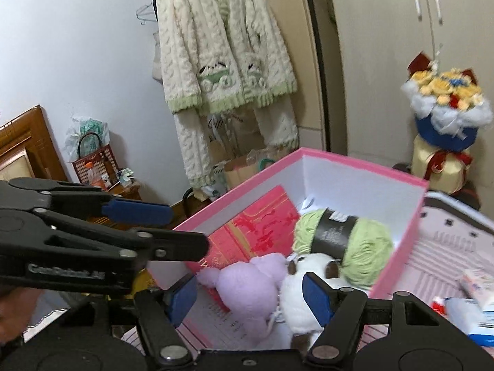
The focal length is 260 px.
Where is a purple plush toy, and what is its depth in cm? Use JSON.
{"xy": [247, 287], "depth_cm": 27.2}
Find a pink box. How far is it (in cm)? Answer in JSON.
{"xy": [345, 184], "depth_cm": 35.9}
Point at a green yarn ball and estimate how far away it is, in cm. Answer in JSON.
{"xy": [369, 249], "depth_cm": 25.5}
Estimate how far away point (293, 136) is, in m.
1.22
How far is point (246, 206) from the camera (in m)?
0.35
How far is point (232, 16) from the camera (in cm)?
77.6
